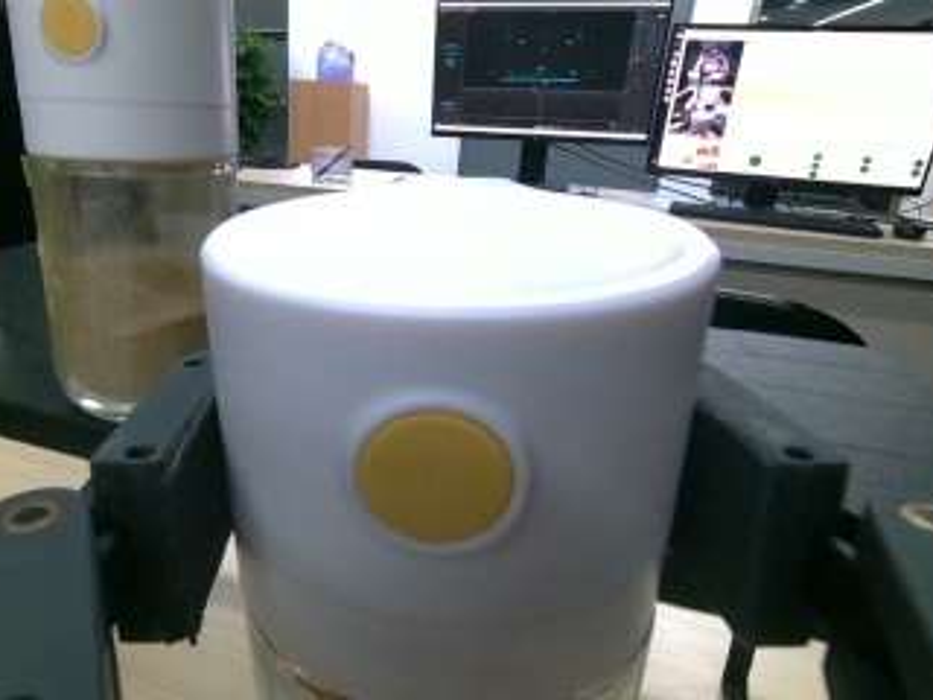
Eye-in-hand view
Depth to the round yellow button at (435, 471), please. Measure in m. It's roughly 0.060 m from the lens.
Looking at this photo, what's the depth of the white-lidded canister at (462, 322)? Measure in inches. Around 2.2 in.
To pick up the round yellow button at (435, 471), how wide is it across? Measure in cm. About 1.5 cm, judging by the image.
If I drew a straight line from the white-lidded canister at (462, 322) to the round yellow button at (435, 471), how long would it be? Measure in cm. Somewhere around 1.5 cm.
